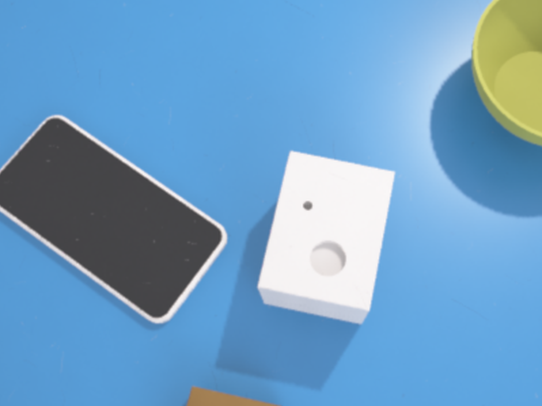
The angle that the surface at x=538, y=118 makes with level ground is 0 deg.
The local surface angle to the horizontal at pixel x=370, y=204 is 0 deg.
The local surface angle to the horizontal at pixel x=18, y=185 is 0 deg.
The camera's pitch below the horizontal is 73 deg.
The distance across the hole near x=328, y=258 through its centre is 19 millimetres.
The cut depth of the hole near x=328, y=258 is 5 millimetres.
